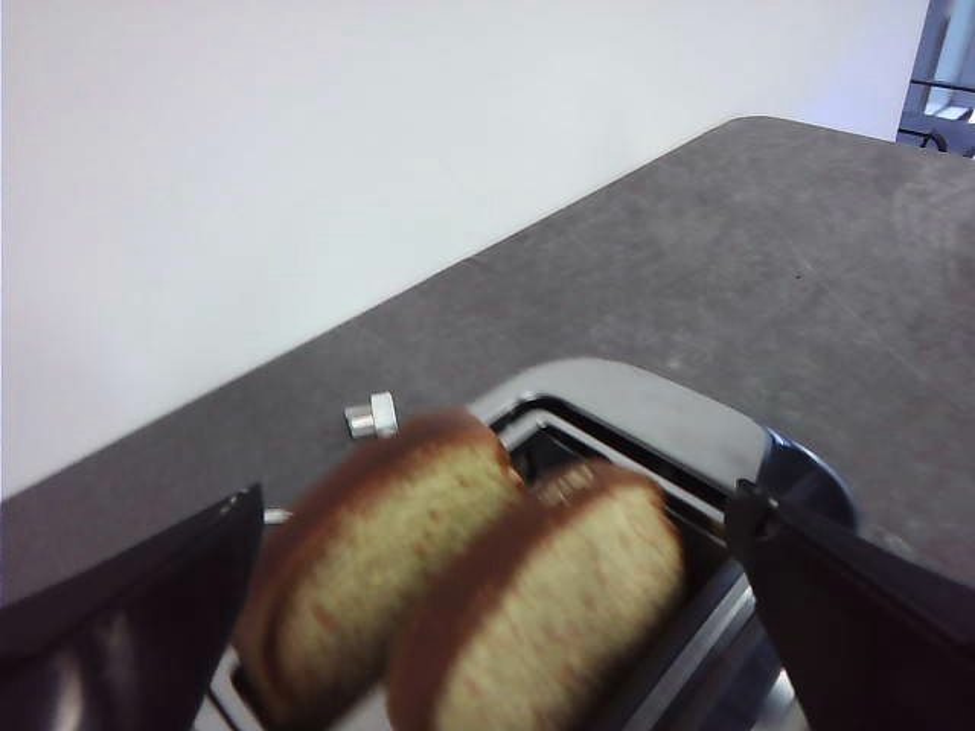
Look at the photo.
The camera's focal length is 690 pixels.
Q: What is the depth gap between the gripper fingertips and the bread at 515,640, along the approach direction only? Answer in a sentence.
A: The remaining forward travel before the fingers are even with the bread at 515,640 is 0.03 metres.
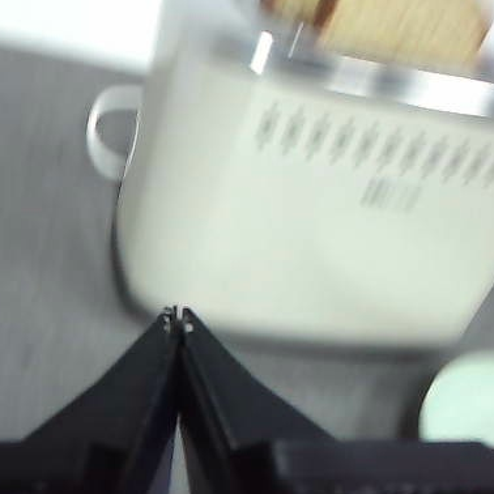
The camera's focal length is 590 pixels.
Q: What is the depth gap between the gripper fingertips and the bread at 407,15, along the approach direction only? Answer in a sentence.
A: The remaining forward travel before the fingers are even with the bread at 407,15 is 0.22 metres.
